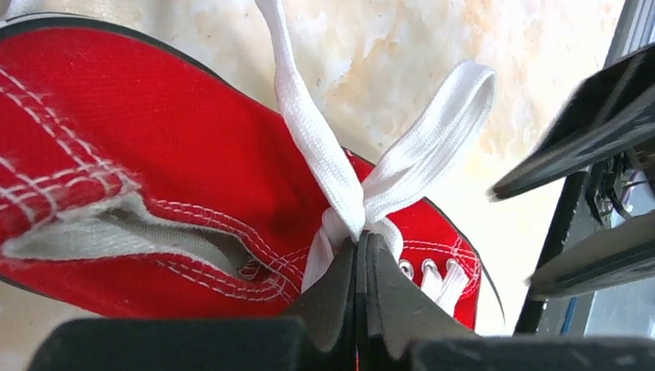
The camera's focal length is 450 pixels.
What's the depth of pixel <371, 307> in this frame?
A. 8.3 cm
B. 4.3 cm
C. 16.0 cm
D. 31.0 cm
A. 8.3 cm
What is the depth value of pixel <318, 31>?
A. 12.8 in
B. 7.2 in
B. 7.2 in
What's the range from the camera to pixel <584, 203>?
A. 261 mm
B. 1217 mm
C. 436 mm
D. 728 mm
C. 436 mm
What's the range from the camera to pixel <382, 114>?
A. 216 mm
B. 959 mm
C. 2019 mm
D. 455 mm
A. 216 mm
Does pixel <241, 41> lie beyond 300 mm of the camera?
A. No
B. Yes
A. No
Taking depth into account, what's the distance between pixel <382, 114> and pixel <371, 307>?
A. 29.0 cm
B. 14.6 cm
B. 14.6 cm
